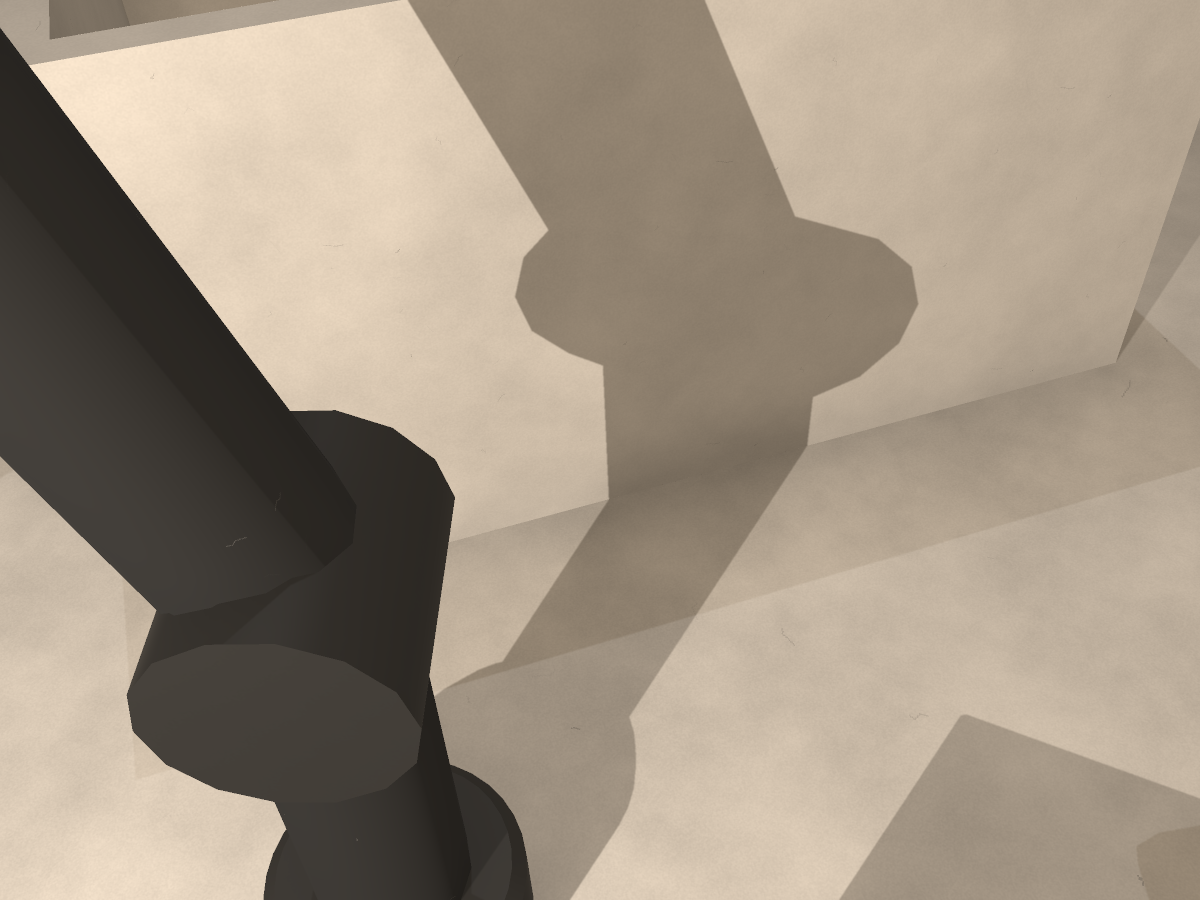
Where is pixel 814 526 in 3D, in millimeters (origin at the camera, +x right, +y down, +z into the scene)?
(85, 30, 483)

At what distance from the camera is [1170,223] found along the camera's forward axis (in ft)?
2.036

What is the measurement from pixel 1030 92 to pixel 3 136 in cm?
35.4

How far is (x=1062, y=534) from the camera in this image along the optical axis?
47.5cm

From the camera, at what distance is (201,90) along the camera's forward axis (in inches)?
13.04

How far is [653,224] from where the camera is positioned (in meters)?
0.411

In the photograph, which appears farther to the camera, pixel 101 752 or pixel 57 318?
pixel 101 752

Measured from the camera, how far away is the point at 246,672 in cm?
22.7

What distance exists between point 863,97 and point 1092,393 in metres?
0.204

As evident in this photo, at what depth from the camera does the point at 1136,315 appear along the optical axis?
569mm

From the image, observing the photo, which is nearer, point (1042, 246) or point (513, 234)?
point (513, 234)

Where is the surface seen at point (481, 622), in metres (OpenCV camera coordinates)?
(-0.044, 0.065, 0.455)

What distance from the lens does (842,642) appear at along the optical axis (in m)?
0.442

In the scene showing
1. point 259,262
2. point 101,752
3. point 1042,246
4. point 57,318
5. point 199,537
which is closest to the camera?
point 57,318

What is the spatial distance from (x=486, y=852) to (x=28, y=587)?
0.236m

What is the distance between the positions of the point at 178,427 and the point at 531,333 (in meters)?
0.228

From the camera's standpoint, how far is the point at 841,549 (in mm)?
474

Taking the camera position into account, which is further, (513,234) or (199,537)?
(513,234)

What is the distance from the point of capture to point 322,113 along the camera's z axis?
0.347 m

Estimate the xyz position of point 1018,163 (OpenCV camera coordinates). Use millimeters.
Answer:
(154, -105, 446)

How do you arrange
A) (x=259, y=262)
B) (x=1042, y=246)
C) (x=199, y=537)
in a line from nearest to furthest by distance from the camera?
(x=199, y=537) → (x=259, y=262) → (x=1042, y=246)

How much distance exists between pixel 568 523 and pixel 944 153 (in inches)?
7.86

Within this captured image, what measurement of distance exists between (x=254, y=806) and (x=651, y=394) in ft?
0.668
